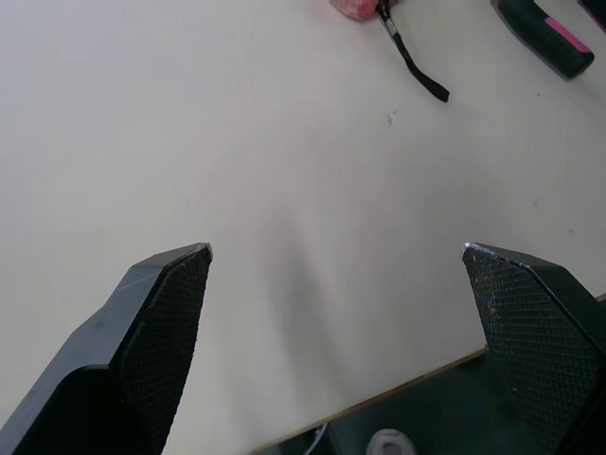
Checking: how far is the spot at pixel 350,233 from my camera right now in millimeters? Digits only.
168
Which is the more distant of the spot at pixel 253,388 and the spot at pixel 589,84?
spot at pixel 589,84
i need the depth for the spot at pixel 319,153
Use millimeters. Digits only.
181
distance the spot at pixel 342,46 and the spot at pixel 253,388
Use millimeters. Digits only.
175
